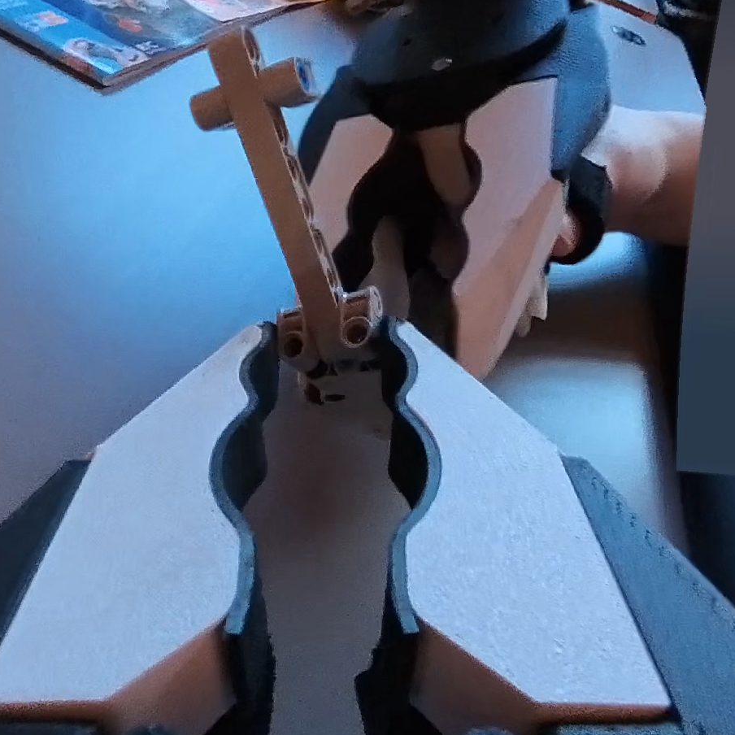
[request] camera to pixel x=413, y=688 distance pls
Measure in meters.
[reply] 0.077
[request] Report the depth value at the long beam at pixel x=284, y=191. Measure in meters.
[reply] 0.136
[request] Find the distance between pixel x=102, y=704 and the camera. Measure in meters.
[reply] 0.061
